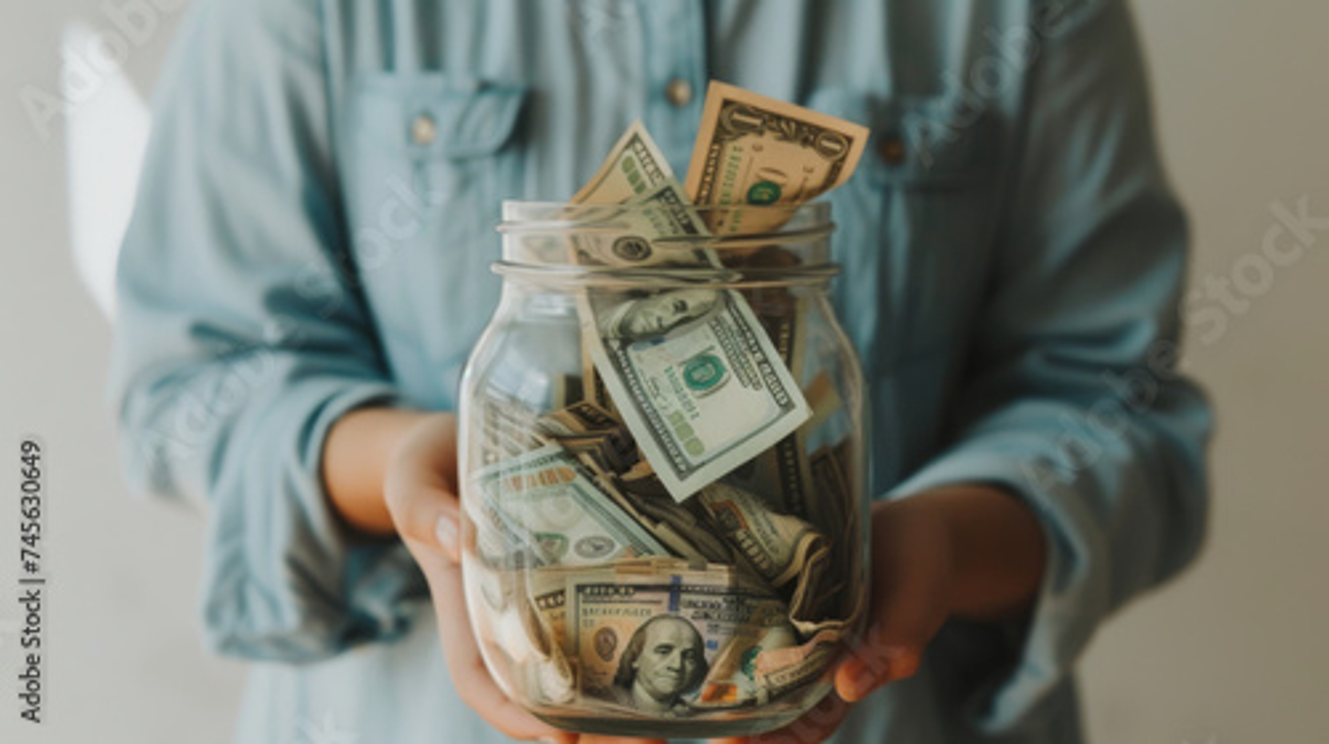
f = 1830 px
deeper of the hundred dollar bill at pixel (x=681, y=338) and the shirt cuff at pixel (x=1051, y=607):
the shirt cuff
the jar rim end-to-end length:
99 mm
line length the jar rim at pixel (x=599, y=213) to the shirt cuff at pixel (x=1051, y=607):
288 mm
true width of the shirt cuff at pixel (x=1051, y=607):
68 mm
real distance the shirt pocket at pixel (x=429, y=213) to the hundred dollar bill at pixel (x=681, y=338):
239 mm
